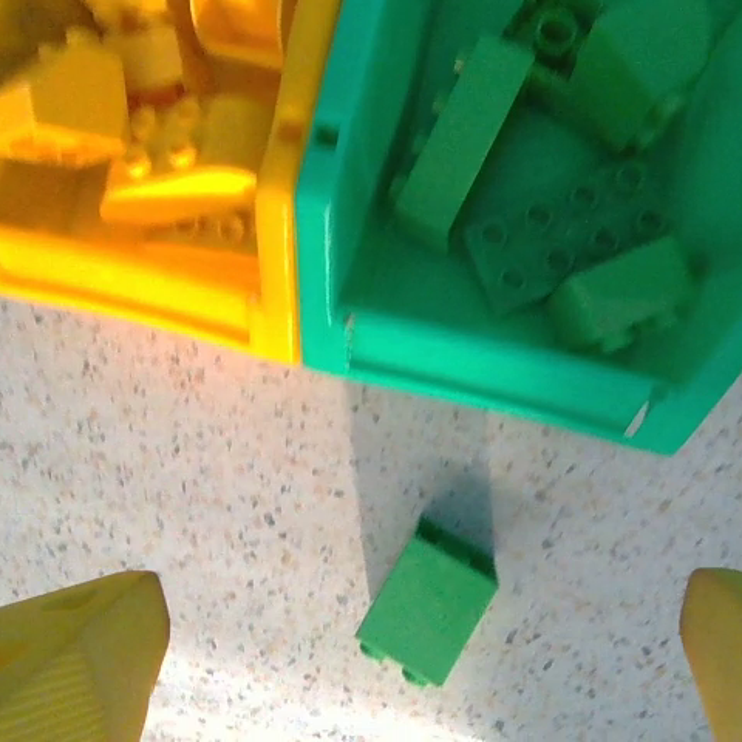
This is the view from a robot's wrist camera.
Physically, the green lego at (x=436, y=594) is about 4.4 cm in length.
The width of the green lego at (x=436, y=594) is 3.1 cm.
The estimated depth of the cube-like block at (x=59, y=115) from the camera is 17.4 cm.
